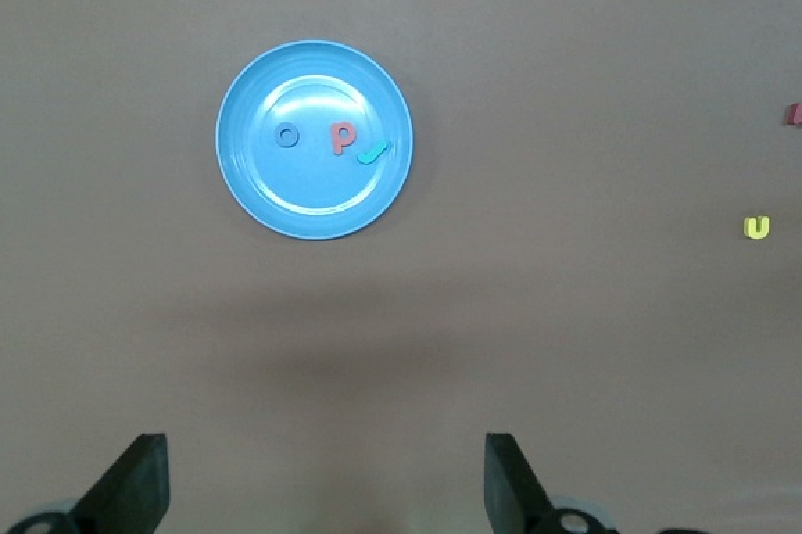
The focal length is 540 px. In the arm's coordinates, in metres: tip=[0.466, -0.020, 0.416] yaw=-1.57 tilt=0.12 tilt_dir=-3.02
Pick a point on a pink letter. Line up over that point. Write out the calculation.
Pink letter: at (337, 128)
Spot straight below the gripper: (346, 222)
Gap right in the picture ~ -0.007 m
Gap up in the picture ~ 0.096 m
Picture right, in the arm's axes = (cos(yaw), sin(yaw)) = (cos(-1.57), sin(-1.57)) = (0.001, -1.000)
Picture up, in the arm's axes = (-sin(yaw), cos(yaw)) = (1.000, 0.001)
Move = gap right * picture right + gap up * picture up = -0.007 * (0.001, -1.000) + 0.096 * (1.000, 0.001) = (0.096, 0.007) m
Target = tip + move = (0.466, -0.020) + (0.096, 0.007) = (0.562, -0.013) m
Distance to move = sqrt(0.096**2 + 0.007**2) = 0.096 m
Lined up before moving (within 0.02 m)? 0.096 >= 0.02, so no
